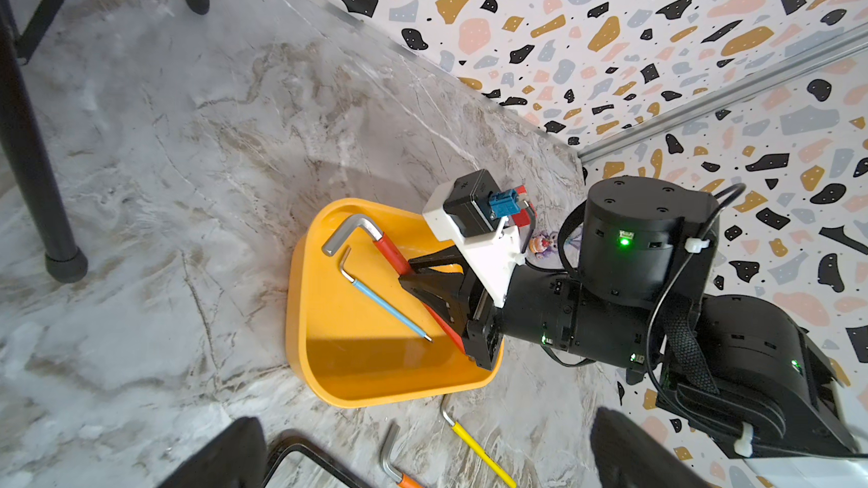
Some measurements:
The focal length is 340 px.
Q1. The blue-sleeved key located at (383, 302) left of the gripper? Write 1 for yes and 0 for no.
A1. 1

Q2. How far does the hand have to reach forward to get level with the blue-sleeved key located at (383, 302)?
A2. Approx. 235 mm.

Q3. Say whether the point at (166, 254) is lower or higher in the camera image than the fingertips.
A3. Higher.

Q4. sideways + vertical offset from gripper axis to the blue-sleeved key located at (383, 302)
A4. Left: 48 mm; down: 136 mm.

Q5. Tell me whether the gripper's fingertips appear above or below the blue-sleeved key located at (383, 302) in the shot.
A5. Below.

